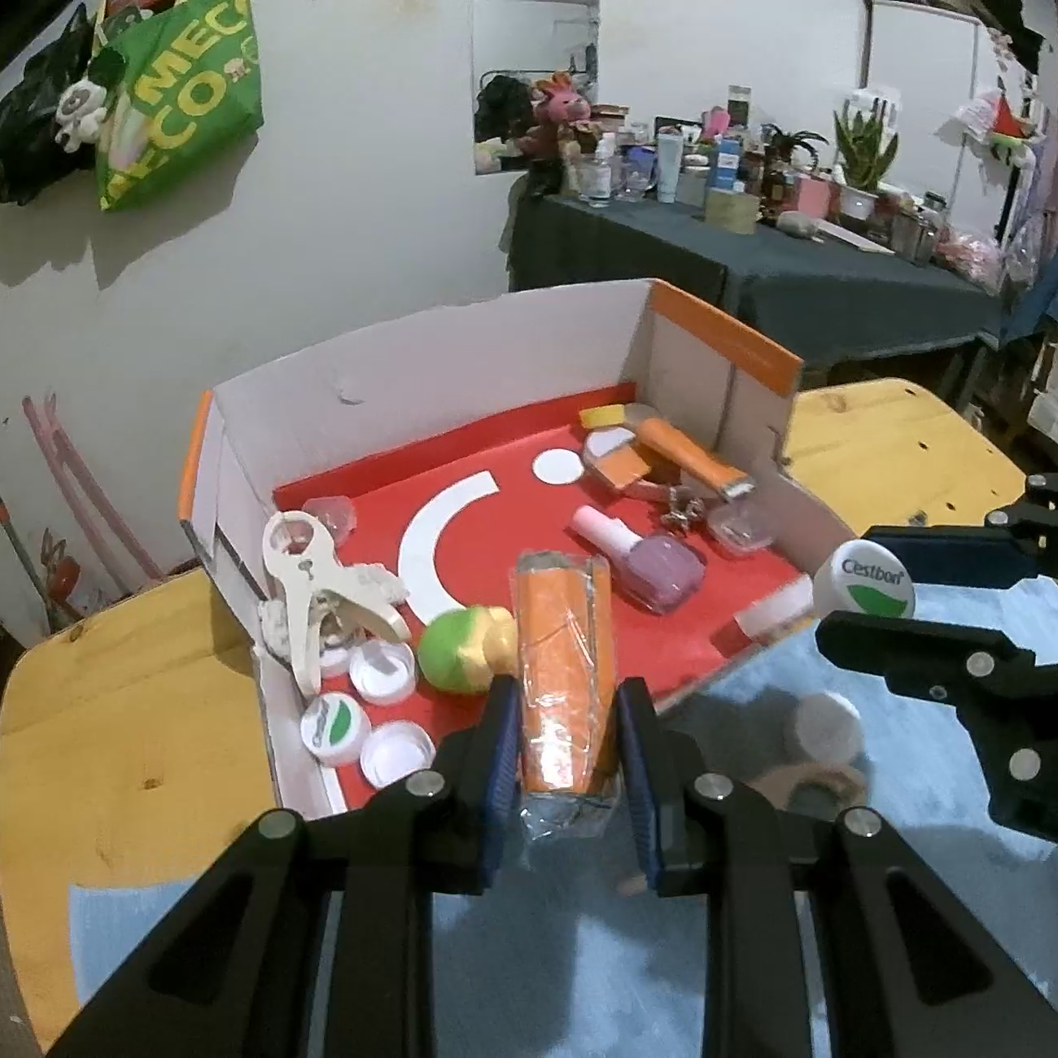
<question>How wide do my fingers need to spread to hold the orange packet?</question>
<answer>About 2.3 centimeters, judging by the image.</answer>
<question>Quick one: depth of the open cardboard box?</question>
<answer>That's 26.0 centimeters.</answer>
<question>Is the cream clip or is the lilac nail polish bottle the farther one from the camera?</question>
<answer>the lilac nail polish bottle</answer>
